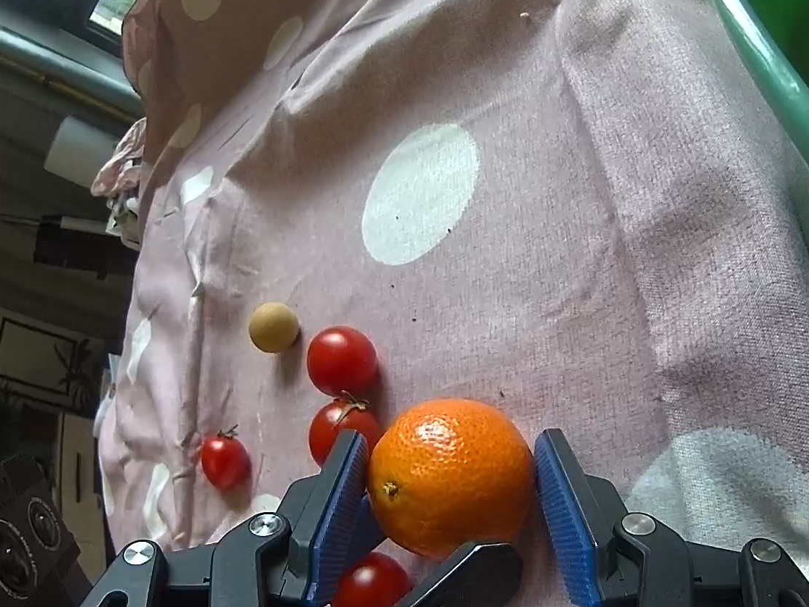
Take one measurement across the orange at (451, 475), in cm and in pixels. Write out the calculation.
Actual size ≈ 4.2 cm
Opposite edges: (370, 498), (530, 453)
Size in the image = √((530 − 370)² + (498 − 453)²) = 166 px
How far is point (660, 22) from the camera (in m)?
0.103
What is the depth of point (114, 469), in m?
0.355
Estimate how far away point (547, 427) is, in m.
0.128
